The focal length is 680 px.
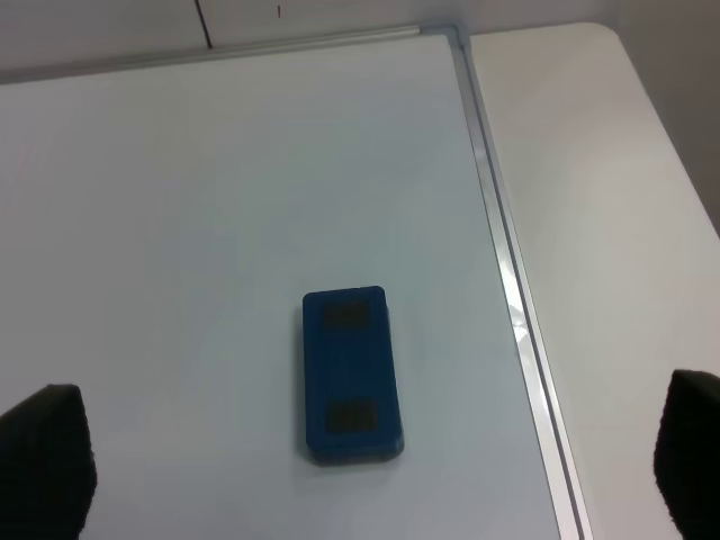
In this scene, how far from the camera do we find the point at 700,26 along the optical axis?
2.178 feet

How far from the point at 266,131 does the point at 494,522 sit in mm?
370

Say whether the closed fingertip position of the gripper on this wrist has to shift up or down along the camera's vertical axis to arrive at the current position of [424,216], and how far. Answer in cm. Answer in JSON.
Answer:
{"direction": "up", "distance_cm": 7.1}

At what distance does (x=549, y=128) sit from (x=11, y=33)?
489mm

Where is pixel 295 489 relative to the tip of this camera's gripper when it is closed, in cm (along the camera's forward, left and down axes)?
(27.4, 4.1, 9.6)

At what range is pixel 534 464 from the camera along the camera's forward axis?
1.302ft

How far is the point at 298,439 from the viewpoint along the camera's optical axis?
415mm

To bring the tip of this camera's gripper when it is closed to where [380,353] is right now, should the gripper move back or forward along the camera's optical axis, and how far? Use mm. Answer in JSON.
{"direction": "forward", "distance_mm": 296}

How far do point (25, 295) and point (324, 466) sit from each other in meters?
0.258

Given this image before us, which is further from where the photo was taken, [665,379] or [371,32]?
[371,32]

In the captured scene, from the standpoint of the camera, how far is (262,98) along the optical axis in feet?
2.034

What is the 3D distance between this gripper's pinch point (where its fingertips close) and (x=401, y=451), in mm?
295

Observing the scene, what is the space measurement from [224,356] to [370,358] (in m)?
0.105

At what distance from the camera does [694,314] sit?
0.457 metres

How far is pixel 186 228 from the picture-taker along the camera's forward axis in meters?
0.527

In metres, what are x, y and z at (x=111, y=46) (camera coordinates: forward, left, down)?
(0.647, 0.234, -0.210)

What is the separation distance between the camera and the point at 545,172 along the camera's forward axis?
0.548m

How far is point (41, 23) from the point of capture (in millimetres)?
624

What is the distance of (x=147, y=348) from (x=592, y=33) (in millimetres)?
506

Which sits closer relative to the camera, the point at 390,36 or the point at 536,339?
the point at 536,339

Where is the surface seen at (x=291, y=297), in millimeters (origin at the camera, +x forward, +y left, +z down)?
(484, 50, 19)

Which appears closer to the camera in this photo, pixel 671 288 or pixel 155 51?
pixel 671 288

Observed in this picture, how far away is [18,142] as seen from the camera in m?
0.603

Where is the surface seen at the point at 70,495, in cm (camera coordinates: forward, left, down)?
(10.8, 4.6, 3.5)

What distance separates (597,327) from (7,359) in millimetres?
394
